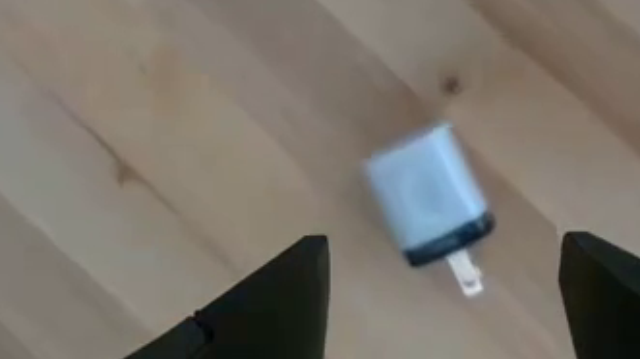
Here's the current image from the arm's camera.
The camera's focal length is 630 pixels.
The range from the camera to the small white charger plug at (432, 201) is 17.5 centimeters.
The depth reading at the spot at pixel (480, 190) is 19.9 centimeters.
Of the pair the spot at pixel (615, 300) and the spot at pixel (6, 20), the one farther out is the spot at pixel (6, 20).
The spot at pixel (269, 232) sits 22.3 centimeters from the camera.
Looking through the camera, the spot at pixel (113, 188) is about 23.5 centimeters away.
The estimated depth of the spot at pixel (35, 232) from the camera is 24.9 centimeters.
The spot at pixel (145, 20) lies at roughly 21.6 centimeters from the camera.
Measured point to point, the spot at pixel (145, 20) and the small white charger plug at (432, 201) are 11.4 centimeters apart.
